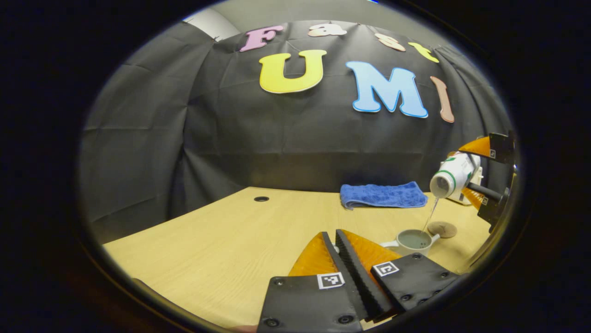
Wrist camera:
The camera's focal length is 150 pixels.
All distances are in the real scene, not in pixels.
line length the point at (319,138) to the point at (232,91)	53.6 centimetres
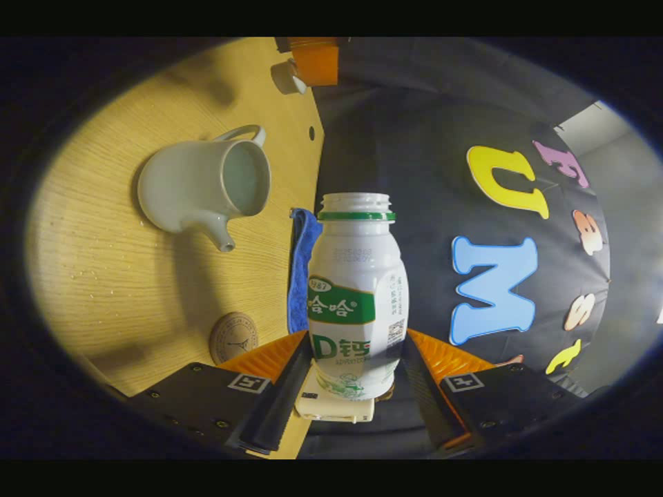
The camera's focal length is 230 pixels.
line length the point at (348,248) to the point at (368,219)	1.8 centimetres
